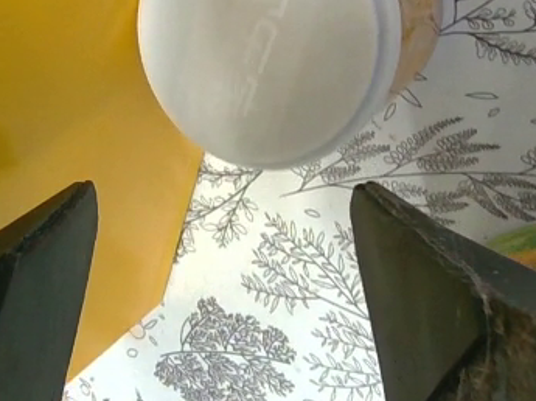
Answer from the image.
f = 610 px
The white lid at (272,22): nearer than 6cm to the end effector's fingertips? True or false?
True.
